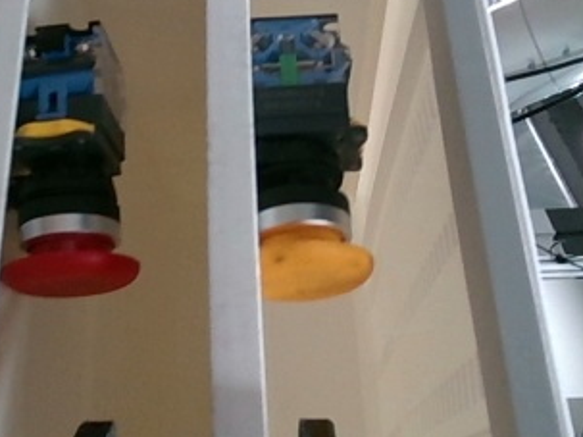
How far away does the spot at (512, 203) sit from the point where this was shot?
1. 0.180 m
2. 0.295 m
1.
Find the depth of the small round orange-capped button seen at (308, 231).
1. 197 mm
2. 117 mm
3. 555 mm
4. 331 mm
1.
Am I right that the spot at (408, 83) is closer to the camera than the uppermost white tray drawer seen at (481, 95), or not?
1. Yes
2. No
2.
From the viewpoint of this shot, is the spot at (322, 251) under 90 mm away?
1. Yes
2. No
2.
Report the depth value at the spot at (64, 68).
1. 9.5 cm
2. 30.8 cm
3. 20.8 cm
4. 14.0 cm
3.
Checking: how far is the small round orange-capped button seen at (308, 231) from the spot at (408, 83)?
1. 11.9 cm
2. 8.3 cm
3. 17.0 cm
2.
